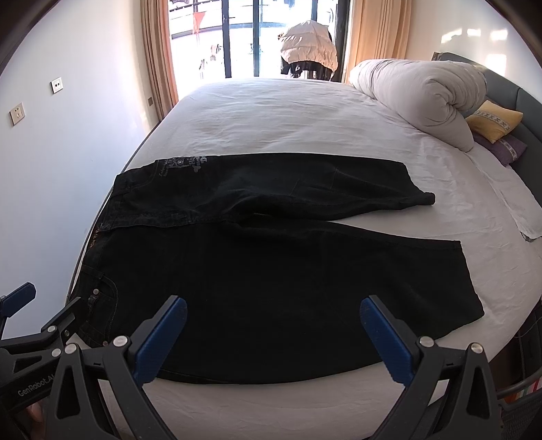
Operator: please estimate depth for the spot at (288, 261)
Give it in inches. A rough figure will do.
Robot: It's about 12 inches away.
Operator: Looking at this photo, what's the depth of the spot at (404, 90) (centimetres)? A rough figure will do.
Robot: The camera is 74 centimetres from the spot at (404, 90).
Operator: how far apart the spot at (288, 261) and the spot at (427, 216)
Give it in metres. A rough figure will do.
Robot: 0.36 metres or so.
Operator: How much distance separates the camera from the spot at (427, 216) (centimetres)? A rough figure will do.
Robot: Maybe 39 centimetres.
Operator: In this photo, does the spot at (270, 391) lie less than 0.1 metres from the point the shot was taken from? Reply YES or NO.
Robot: NO
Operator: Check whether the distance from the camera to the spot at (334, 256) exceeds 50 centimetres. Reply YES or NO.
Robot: NO
